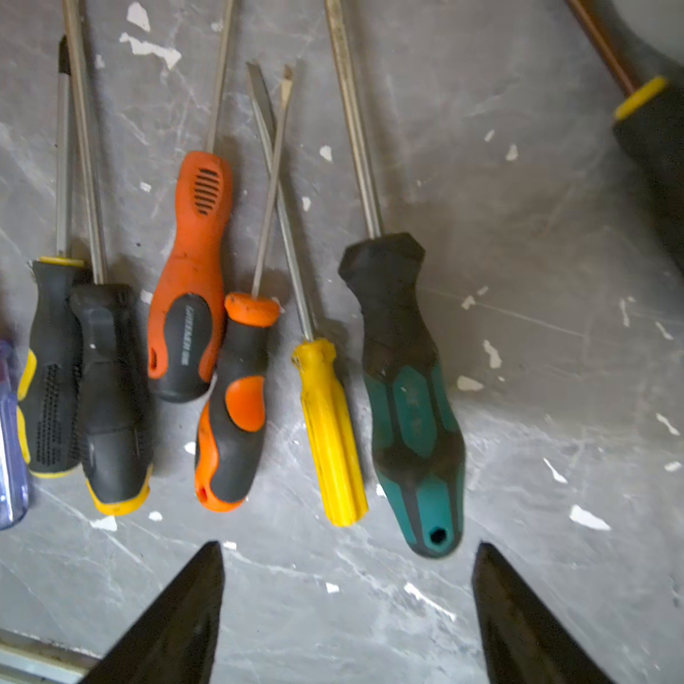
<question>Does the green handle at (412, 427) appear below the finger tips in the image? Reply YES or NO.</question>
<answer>NO.</answer>
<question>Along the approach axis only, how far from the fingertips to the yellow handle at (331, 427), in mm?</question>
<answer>About 59 mm.</answer>
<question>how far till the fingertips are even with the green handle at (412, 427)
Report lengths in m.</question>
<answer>0.041 m more.</answer>
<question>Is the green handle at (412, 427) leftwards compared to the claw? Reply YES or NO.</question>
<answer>NO</answer>
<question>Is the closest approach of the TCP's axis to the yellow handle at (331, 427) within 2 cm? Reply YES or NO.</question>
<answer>YES</answer>
